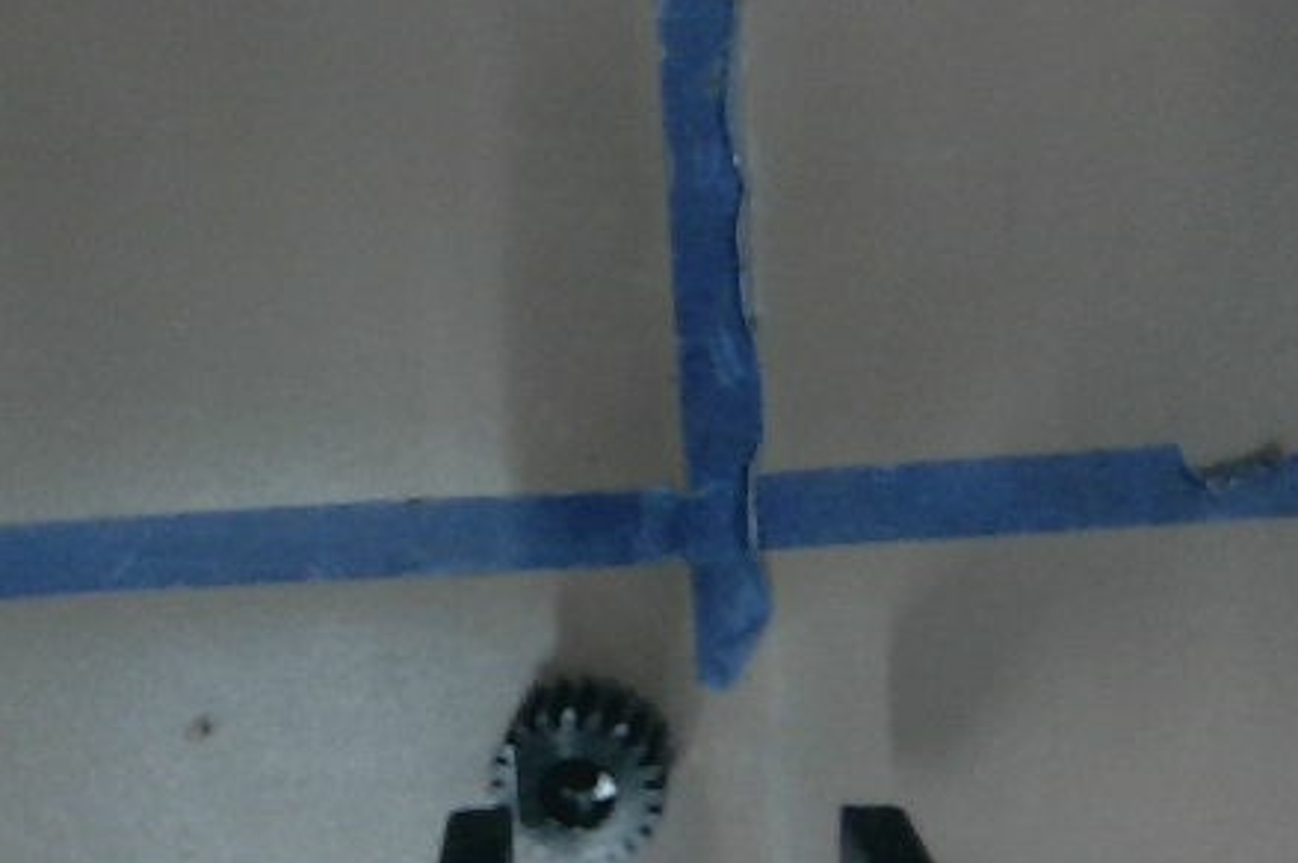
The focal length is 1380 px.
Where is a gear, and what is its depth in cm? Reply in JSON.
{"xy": [583, 758], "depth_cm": 17.4}
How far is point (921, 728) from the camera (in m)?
0.17
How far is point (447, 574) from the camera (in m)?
0.18
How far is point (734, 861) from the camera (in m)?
0.18
